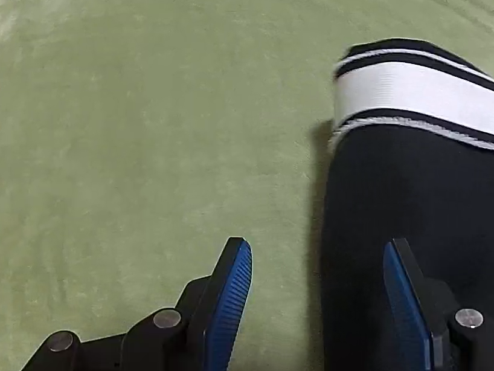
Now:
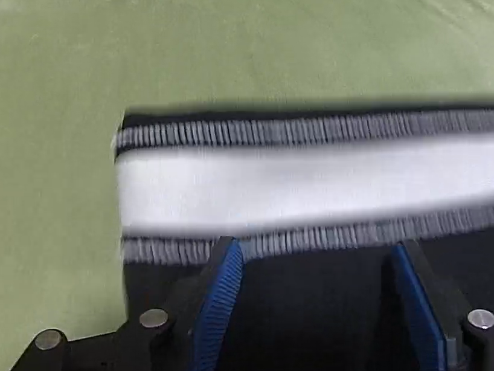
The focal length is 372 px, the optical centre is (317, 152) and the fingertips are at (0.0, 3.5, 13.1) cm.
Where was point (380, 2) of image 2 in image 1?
[460, 27]
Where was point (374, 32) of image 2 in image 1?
[457, 51]
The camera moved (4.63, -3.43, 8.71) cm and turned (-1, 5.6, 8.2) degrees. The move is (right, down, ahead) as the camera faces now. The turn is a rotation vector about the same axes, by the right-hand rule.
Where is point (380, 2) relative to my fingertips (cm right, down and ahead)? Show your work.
Match in image 1: (460, 27)
Lens distortion: too large to triangulate
Estimated depth ≈ 28.9 cm
Right of the camera ≈ 5.2 cm
Down from the camera ≈ -12.4 cm
Offset = (right, down, depth) − fingertips = (5.2, -12.4, 28.9) − (0.0, 3.5, 13.1) = (5.2, -15.9, 15.8) cm
Would the fingertips close on that exact spot? no
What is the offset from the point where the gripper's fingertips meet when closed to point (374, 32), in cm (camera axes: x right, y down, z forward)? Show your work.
Match in image 1: (457, 51)
Lens distortion: too large to triangulate
Estimated depth ≈ 26.5 cm
Right of the camera ≈ 4.3 cm
Down from the camera ≈ -8.9 cm
Offset = (right, down, depth) − fingertips = (4.3, -8.9, 26.5) − (0.0, 3.5, 13.1) = (4.3, -12.4, 13.4) cm
Would the fingertips close on that exact spot? no
